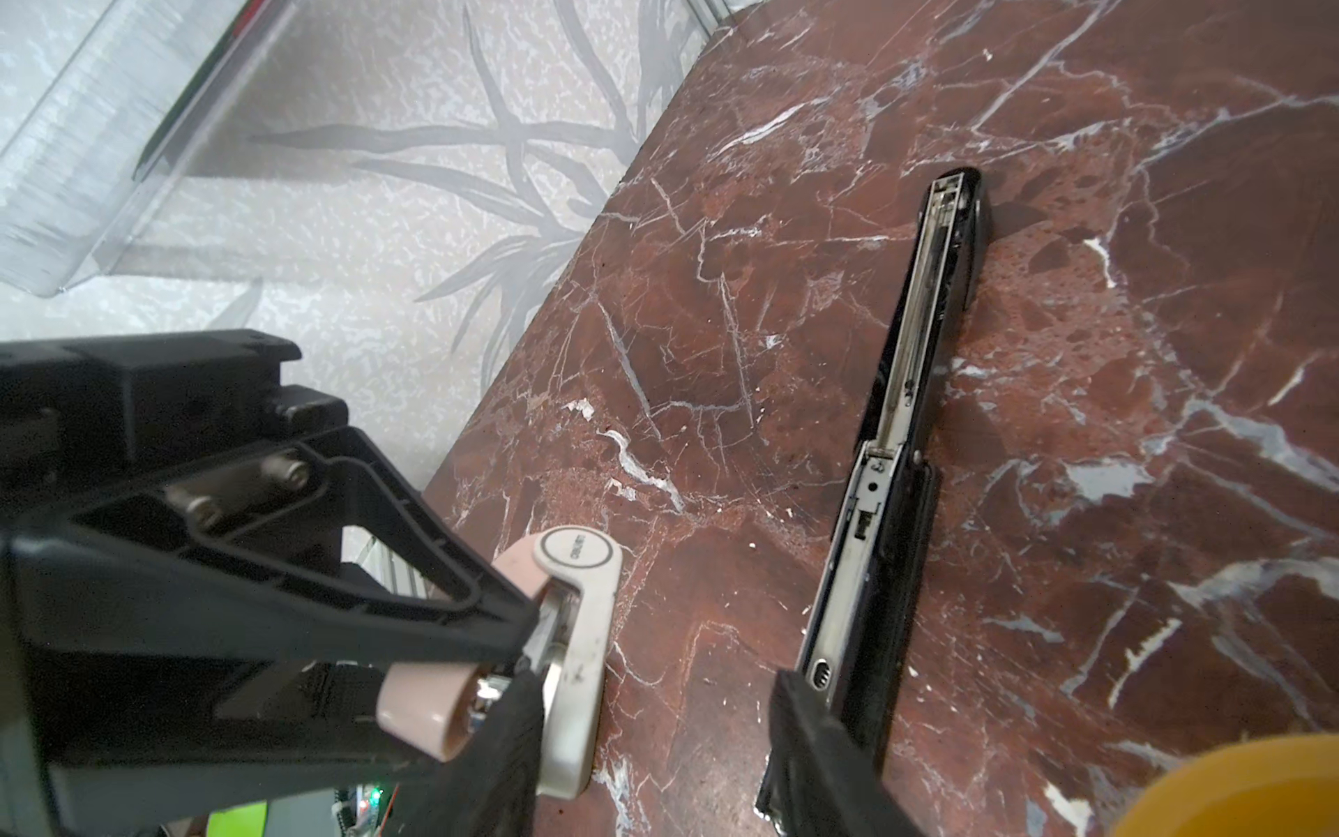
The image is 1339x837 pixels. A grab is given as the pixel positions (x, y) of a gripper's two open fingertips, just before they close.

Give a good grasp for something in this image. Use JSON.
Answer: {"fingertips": [[854, 392], [983, 442]]}

